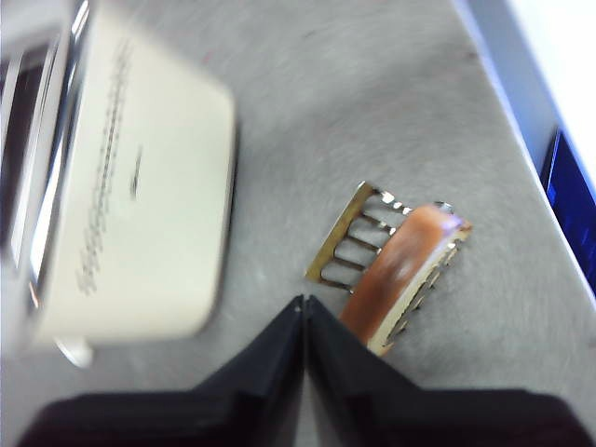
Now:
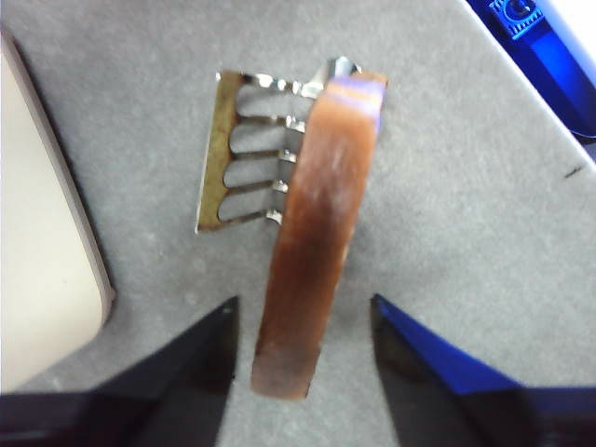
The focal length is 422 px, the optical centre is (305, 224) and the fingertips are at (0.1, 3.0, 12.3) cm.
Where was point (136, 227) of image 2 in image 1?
[255, 266]
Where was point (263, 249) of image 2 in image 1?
[338, 313]
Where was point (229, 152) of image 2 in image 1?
[346, 233]
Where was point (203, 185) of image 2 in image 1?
[317, 252]
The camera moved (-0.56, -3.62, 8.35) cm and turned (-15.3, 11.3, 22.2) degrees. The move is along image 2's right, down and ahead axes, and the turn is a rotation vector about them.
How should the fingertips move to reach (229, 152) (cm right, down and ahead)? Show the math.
Match in image 1: (346, 233)
Lens distortion: small
Corrected for the turn = (346, 233) rotated by (15.3, -11.3, -22.2) degrees = (242, 120)
Shift in y = 120 - 152 = -32 px
Pixels from centre = 120 - 224 = -104 px
Depth = (focal length × move down - pixels from centre × move ahead) / shift = (422 × (-3.62) - (-104) × 8.35) / (-32) = (-1527.64 - (-868.4)) / (-32) = -659.24 / (-32) = 20.6 cm
Right of the camera = (x - centre x) × depth / focal length = (229 - 305) × 20.6 / 422 = -3.7 cm
Down from the camera = (y - centre y) × depth / focal length = (152 - 224) × 20.6 / 422 = -3.5 cm
From the fingertips = (right, down, depth) - fingertips = (-3.7, -3.5, 20.6) - (0.1, 3.0, 12.3) = (-3.8, -6.5, 8.3) cm
Between the fingers? no
